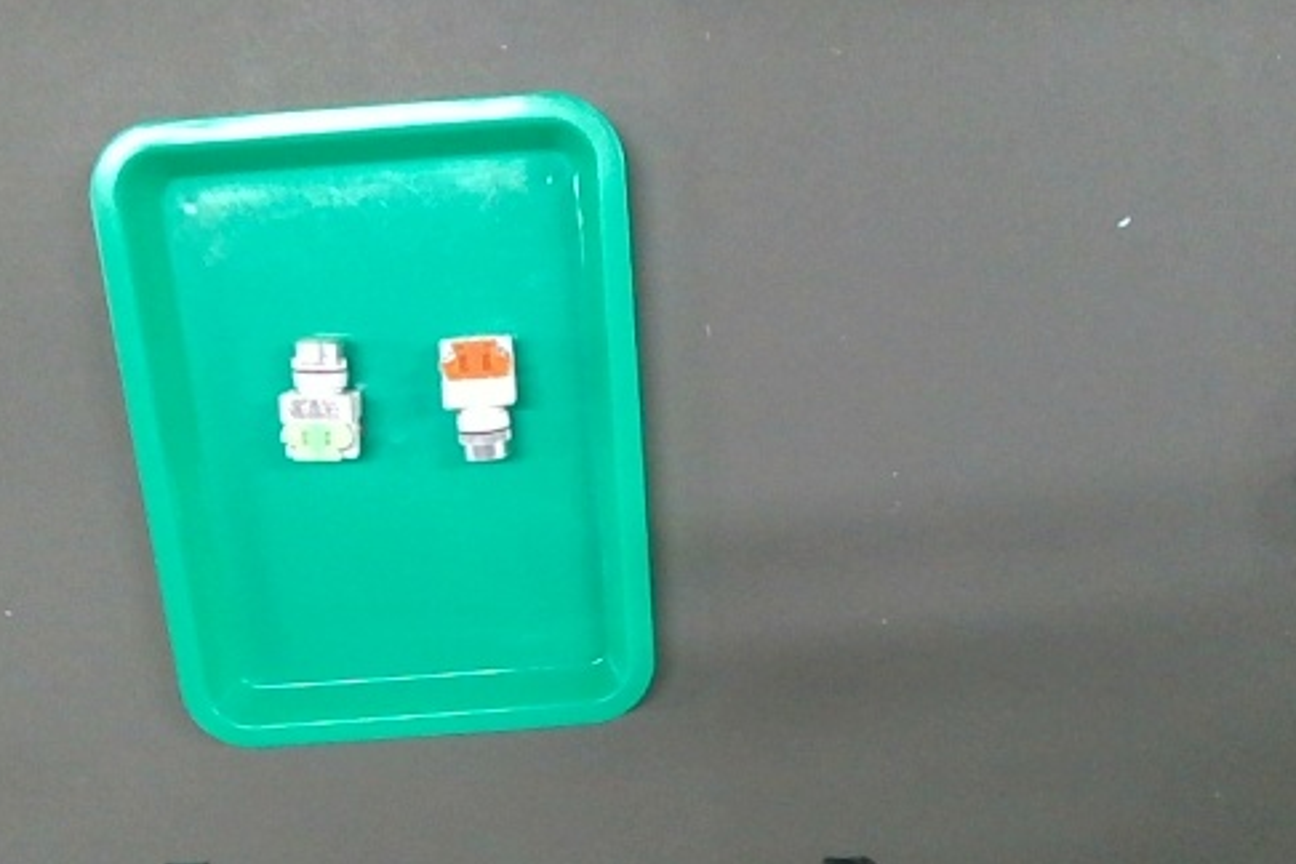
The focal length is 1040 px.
how wide would u say the green tray near x=396, y=593 is
Tell me briefly. Answer: Somewhere near 26.2 centimetres.
please estimate depth for the green tray near x=396, y=593
Answer in a sentence. Answer: It's roughly 59.1 centimetres from the lens.
